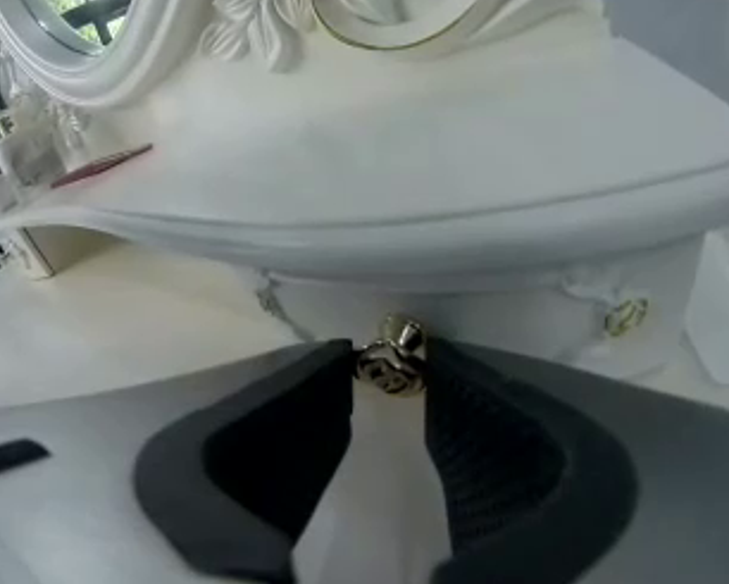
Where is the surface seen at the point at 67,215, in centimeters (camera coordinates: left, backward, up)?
(19.9, -20.3, 3.6)

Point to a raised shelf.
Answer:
(439, 160)

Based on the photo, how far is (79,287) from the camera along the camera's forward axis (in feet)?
1.07

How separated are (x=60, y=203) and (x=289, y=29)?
0.23 m

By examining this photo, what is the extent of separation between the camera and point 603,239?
69 millimetres

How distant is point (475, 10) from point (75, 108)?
43.0cm

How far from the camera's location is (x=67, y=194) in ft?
0.82

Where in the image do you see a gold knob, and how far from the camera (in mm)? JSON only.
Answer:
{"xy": [391, 358], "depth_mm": 115}

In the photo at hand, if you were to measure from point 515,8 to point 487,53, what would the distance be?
0.083 feet

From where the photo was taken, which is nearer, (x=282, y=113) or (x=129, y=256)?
(x=282, y=113)

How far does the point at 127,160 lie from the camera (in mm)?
273

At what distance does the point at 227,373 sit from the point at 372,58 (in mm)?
159

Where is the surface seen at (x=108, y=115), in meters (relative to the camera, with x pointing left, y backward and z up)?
(0.262, -0.288, 0.155)

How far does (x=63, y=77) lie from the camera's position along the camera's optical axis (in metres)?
0.27

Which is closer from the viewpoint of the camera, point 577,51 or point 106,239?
point 577,51

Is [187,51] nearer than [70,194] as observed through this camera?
Yes

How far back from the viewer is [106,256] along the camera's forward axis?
362 mm

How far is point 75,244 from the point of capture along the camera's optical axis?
0.38 meters

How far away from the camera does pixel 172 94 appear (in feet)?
0.77
